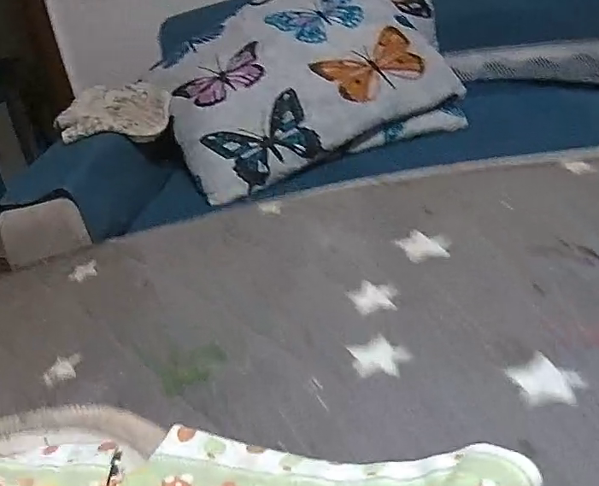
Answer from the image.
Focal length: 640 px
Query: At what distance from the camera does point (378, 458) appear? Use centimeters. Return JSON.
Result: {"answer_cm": 21.9}
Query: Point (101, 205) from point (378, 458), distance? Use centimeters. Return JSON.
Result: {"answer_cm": 111.5}
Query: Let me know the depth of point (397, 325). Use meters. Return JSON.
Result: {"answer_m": 0.286}
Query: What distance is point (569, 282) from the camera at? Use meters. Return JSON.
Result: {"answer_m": 0.283}
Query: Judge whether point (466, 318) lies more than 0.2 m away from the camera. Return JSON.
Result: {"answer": true}
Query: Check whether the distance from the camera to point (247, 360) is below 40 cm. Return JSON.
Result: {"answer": true}
